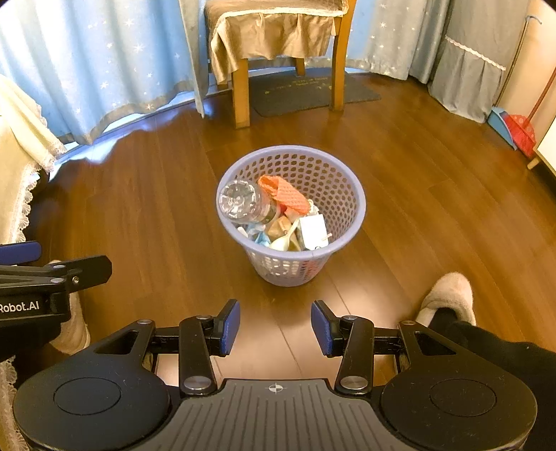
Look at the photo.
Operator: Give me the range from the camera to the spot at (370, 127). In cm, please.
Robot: About 92.3cm.
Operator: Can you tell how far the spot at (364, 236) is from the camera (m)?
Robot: About 0.640m.
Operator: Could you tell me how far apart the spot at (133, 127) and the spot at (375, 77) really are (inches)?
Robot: About 47.9in.
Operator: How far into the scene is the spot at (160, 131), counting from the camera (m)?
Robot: About 0.904m.
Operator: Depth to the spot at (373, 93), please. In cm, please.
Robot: About 110.4cm.
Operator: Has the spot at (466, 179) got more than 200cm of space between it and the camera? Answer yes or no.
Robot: No.
